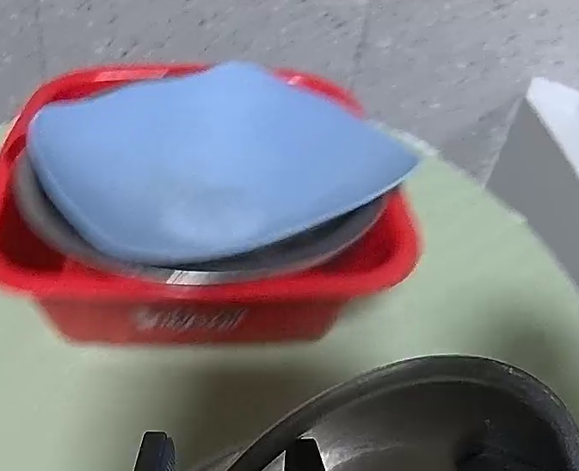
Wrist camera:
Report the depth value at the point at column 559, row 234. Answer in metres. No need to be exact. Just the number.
0.81

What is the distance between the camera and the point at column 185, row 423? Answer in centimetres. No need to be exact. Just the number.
28

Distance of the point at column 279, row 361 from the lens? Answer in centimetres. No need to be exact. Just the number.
33

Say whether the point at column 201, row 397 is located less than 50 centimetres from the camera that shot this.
yes

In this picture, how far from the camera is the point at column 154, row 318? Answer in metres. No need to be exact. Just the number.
0.29

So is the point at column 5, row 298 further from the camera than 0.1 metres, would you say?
yes

